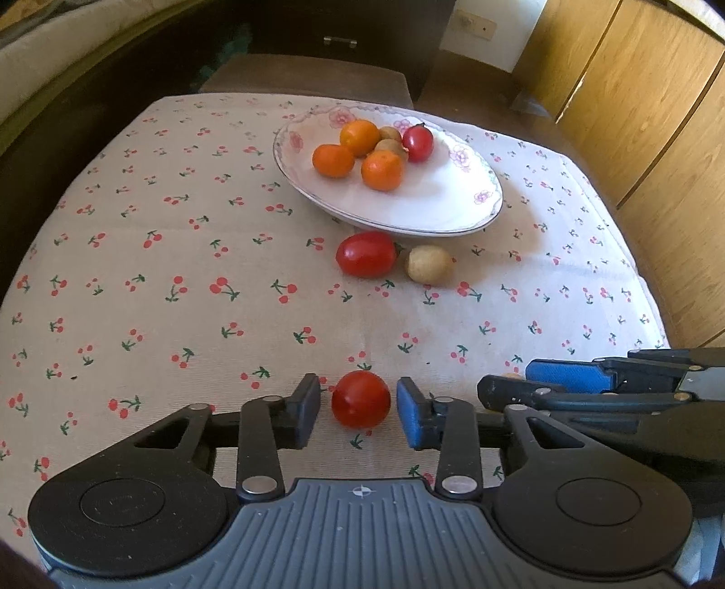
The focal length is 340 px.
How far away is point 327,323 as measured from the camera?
0.196 m

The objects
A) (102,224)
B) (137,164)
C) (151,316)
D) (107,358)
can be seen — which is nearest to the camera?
(107,358)

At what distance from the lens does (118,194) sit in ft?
0.696

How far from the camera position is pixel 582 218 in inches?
12.74

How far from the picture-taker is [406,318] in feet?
0.688

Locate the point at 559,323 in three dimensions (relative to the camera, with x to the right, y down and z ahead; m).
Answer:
(0.155, 0.013, 0.234)

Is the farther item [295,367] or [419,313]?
[419,313]

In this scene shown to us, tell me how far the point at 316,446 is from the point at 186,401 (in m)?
0.071

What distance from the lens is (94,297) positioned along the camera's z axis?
0.542 feet

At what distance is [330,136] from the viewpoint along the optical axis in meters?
0.280

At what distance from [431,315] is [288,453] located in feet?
0.399

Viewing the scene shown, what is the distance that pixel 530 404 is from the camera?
0.462ft

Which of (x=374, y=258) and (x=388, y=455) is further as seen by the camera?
(x=374, y=258)

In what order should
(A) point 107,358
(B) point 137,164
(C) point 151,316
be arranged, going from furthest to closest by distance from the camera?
(B) point 137,164 → (C) point 151,316 → (A) point 107,358

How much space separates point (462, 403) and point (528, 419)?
0.071 ft

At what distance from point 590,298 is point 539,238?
74mm

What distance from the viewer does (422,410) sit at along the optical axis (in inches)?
4.23

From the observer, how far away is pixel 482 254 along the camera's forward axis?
0.253 meters

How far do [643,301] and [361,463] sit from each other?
0.330 metres

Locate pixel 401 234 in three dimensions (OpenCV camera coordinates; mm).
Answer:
(24, -43, 200)

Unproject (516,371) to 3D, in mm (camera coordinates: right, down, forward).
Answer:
(102, 43, 204)

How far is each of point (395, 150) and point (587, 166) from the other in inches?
34.46

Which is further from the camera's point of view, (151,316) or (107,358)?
(151,316)
